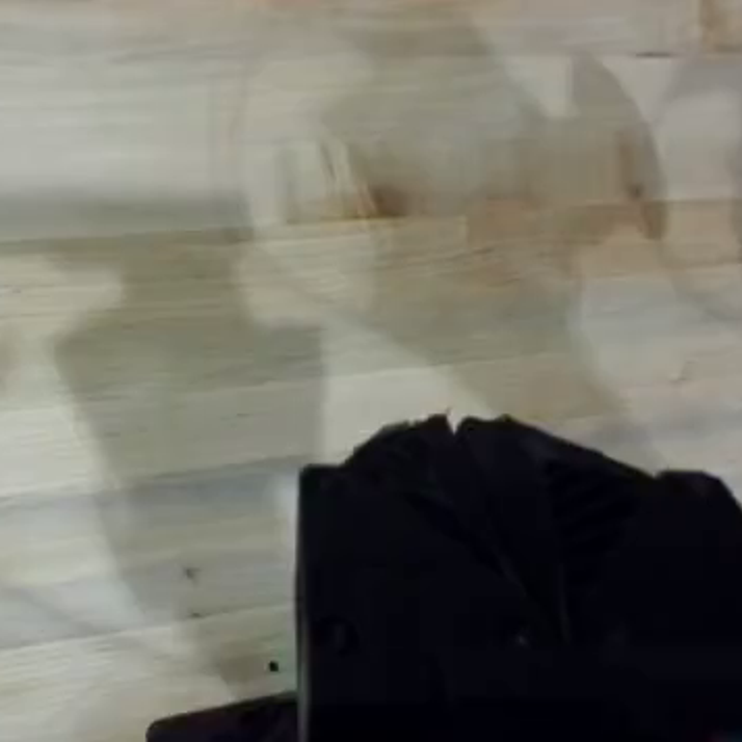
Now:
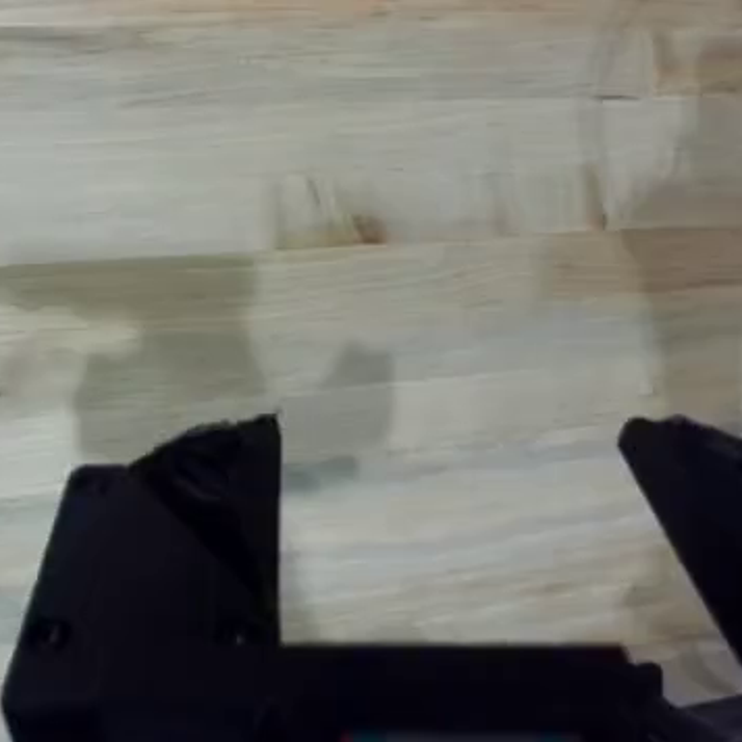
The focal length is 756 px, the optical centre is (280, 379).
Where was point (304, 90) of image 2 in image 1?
[317, 45]
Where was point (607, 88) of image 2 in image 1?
[647, 44]
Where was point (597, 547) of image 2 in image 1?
hidden
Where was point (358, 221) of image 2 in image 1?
[375, 192]
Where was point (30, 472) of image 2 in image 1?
[22, 469]
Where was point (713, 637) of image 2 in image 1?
hidden
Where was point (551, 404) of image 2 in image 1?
[578, 389]
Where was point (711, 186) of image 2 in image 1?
out of view
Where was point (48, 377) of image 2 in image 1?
[38, 365]
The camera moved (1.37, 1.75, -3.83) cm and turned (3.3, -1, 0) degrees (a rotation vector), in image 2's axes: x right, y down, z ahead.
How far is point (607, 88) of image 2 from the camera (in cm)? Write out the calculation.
Match in image 1: (647, 44)
Lens distortion: small
Corrected for the turn = (647, 44) rotated by (-3.3, 1, 0) degrees = (655, 92)
Shift in x = 655 − 607 = 48 px
Pixels from centre = 655 − 280 = 375 px
Depth = (focal length × move right − pixels from centre × move ahead) ÷ shift = (756 × 1.37 − 375 × (-3.83)) ÷ 48 = (1035.72 − (-1436.25)) ÷ 48 = 2471.97 ÷ 48 = 51.5 cm
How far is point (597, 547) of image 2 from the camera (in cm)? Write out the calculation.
Match in image 1: hidden, so can't triangulate
Depth ≈ 54.5 cm
